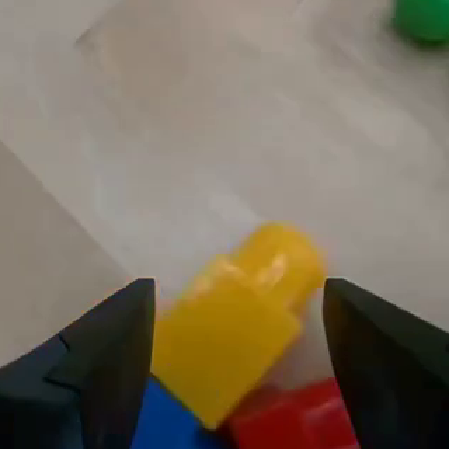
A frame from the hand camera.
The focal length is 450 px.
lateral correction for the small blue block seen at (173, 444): left
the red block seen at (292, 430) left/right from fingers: 14 millimetres to the right
